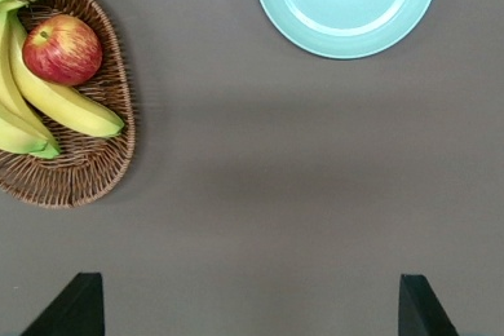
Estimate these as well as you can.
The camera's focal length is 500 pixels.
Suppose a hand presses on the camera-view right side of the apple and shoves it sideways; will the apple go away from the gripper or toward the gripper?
Away from the gripper

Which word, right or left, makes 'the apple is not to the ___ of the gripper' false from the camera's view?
Left

